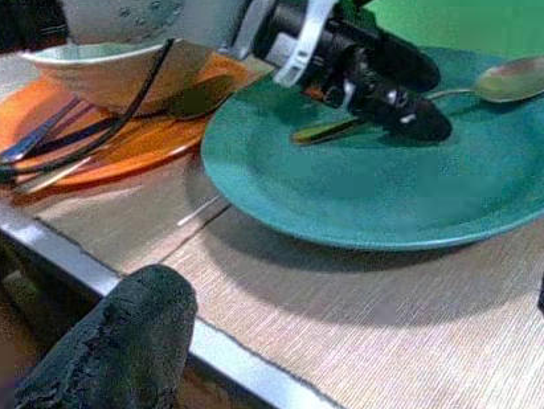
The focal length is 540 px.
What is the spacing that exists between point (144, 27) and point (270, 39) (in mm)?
69

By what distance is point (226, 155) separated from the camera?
1.123 feet

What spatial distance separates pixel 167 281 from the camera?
0.309 ft

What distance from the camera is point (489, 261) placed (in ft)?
0.86

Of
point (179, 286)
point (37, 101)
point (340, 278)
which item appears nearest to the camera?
point (179, 286)

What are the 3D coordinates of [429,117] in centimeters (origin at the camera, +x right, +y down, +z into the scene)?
(9.7, -5.4, 32.8)

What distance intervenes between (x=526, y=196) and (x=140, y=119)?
283 mm

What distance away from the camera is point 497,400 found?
8.13 inches

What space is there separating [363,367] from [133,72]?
0.854ft

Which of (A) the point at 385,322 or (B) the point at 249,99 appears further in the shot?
(B) the point at 249,99

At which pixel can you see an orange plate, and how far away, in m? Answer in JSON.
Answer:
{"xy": [133, 140], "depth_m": 0.400}

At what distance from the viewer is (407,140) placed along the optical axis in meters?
0.35

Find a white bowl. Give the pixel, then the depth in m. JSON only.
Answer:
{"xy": [93, 66], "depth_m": 0.379}

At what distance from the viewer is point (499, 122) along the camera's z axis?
337mm

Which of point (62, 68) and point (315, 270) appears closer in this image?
point (315, 270)

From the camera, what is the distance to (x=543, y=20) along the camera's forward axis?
398mm

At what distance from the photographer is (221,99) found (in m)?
0.42

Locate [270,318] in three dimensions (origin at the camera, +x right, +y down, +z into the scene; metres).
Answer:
(0.000, 0.055, 0.259)

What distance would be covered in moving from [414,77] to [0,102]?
0.36m
